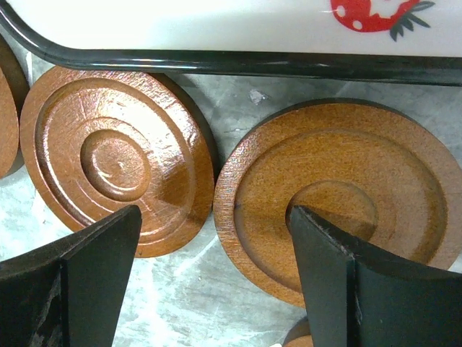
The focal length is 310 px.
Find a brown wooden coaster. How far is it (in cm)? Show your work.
Location: (341, 158)
Endpoints: (217, 229), (457, 165)
Size in the image = sqrt((457 - 217)^2 + (229 - 165)^2) = 248 px
Real size ≈ 10.5 cm
Depth = focal length * real size / size in the image = 310 * 10.5 / 248 = 13.1 cm
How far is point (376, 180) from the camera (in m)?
0.132
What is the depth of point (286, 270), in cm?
15.8
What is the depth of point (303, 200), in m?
0.143
